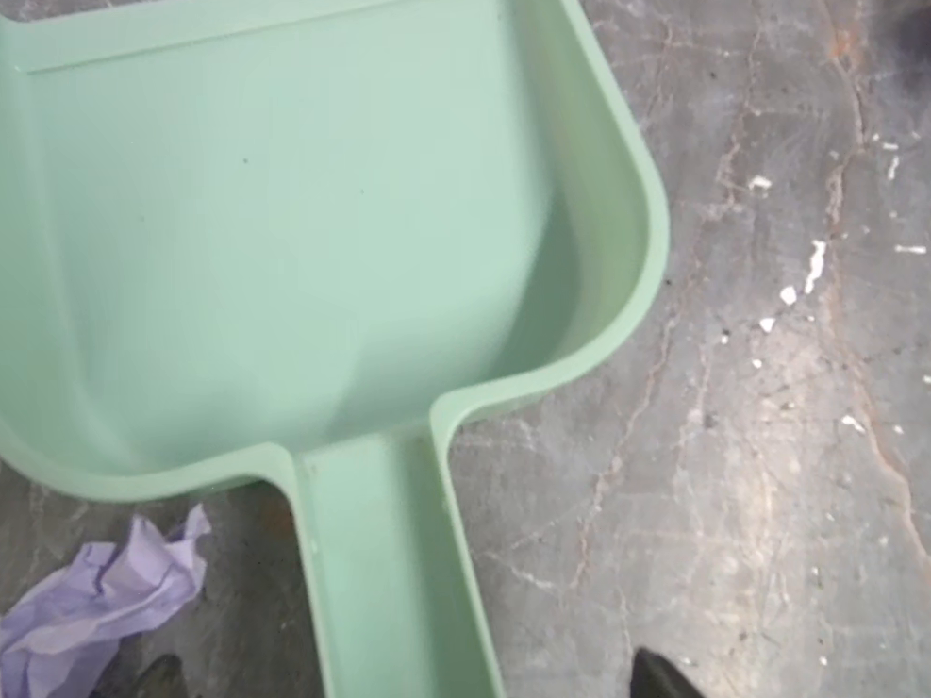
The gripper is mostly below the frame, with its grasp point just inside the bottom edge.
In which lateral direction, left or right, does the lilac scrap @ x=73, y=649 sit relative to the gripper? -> left
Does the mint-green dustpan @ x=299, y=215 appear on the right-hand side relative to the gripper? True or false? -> false
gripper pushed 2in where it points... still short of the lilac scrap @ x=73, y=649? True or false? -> false
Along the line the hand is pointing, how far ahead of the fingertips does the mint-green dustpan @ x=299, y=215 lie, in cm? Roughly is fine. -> 9
